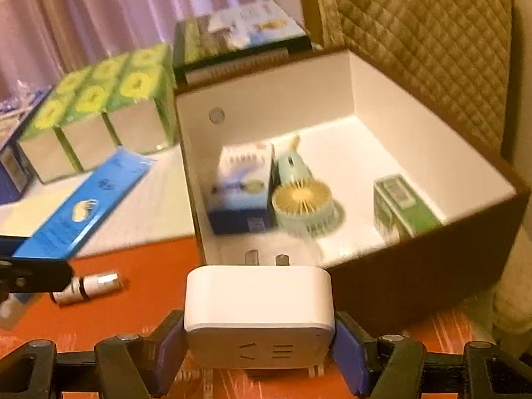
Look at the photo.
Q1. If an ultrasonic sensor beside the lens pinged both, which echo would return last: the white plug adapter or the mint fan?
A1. the mint fan

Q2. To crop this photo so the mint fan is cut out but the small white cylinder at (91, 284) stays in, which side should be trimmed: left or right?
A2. right

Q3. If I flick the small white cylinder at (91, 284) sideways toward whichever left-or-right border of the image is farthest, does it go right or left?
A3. right

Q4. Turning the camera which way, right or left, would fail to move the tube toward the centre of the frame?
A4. right

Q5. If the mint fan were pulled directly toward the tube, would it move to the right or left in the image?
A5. left

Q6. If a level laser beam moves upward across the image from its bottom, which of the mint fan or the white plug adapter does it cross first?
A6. the white plug adapter

